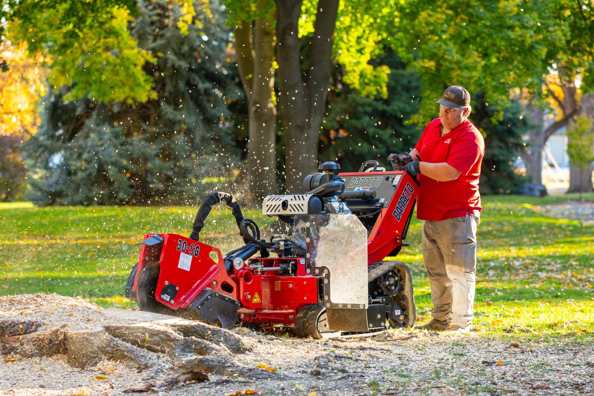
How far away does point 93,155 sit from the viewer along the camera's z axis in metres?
44.2

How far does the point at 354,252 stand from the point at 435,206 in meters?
1.75

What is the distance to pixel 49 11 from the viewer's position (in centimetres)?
3528

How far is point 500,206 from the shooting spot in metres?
53.3

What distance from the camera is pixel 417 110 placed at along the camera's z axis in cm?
5287

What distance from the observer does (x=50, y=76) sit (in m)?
40.7

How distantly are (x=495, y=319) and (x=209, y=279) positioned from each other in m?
4.56

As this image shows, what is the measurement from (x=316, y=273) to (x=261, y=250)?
1.15 metres

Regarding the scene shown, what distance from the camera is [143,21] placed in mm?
47781

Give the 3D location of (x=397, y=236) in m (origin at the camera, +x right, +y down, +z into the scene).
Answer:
(1.00, 0.39, 13.73)

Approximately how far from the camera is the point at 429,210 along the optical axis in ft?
44.8

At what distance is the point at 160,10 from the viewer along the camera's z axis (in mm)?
48406

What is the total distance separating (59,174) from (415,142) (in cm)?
1428

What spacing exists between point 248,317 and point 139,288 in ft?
5.13

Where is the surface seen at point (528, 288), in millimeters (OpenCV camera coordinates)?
(3436, 1341, 20547)

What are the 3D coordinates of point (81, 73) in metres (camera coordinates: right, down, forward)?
(-6.08, -3.51, 39.00)

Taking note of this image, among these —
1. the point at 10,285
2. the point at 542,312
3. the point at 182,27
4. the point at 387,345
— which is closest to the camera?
the point at 387,345

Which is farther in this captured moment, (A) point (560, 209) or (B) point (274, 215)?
(A) point (560, 209)

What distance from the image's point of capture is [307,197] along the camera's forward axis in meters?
12.1

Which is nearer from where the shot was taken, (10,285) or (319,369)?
(319,369)

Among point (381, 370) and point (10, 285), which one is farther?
point (10, 285)

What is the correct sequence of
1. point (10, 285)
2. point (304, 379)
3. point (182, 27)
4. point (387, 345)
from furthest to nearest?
point (182, 27) > point (10, 285) > point (387, 345) > point (304, 379)

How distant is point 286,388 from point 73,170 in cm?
3580
